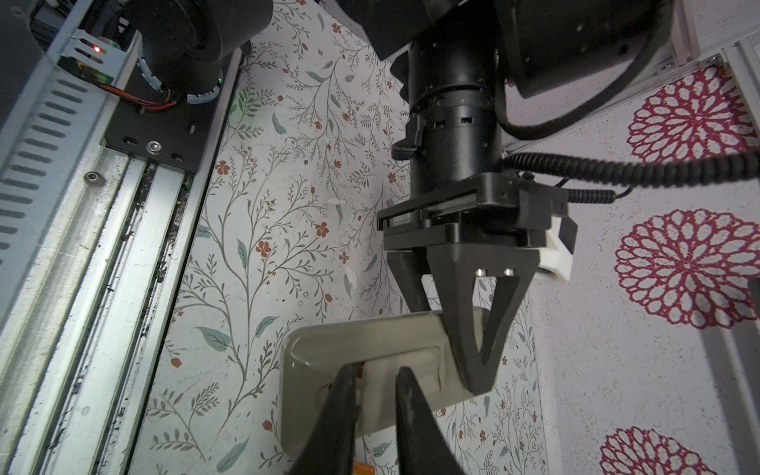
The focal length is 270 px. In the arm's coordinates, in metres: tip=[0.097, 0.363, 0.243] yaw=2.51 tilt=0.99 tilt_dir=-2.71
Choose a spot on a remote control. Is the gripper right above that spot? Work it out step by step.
Remote control: pixel (379, 390)
Spot straight below the gripper: (239, 352)
Gap right in the image ≈ 0.020 m
Gap up in the image ≈ -0.007 m
Image right, in the arm's axes = (cos(yaw), sin(yaw)) = (cos(2.51), sin(2.51)) = (-0.807, 0.590)
Image up, in the arm's axes = (-sin(yaw), cos(yaw)) = (-0.590, -0.807)
Move = gap right × image right + gap up × image up = 0.020 × (-0.807, 0.590) + (-0.007) × (-0.590, -0.807) = (-0.012, 0.017) m
Goal = tip + move = (0.097, 0.363) + (-0.012, 0.017) = (0.085, 0.380) m
Length of the move = √((-0.012)² + 0.017²) = 0.021 m
Lined up (within 0.02 m)? 0.021 ≥ 0.02, so no
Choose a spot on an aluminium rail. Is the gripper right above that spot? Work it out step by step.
Aluminium rail: pixel (124, 247)
Spot straight below the gripper: (239, 352)
Gap right in the image ≈ -0.105 m
Gap up in the image ≈ 0.081 m
Image right, in the arm's axes = (cos(yaw), sin(yaw)) = (cos(2.51), sin(2.51)) = (-0.807, 0.590)
Image up, in the arm's axes = (-sin(yaw), cos(yaw)) = (-0.590, -0.807)
Move = gap right × image right + gap up × image up = -0.105 × (-0.807, 0.590) + 0.081 × (-0.590, -0.807) = (0.037, -0.127) m
Goal = tip + move = (0.097, 0.363) + (0.037, -0.127) = (0.134, 0.236) m
Length of the move = √(0.037² + (-0.127)²) = 0.132 m
Lined up (within 0.02 m)? 0.132 ≥ 0.02, so no
